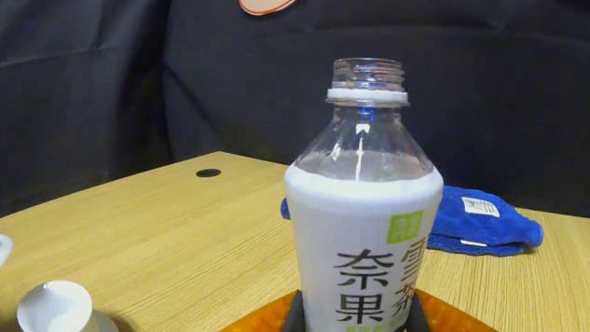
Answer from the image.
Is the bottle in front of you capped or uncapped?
The bottle is uncapped.
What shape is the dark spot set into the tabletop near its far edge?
It is a round, oval-looking spot.
Compare the depth of the spot at 477,242 and the wooden table near 191,236; which is closer to the camera?
spot at 477,242
am i right that the blue cloth near 490,225 is further from camera than the spot at 359,80
yes
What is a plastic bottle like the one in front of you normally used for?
Holding a drink
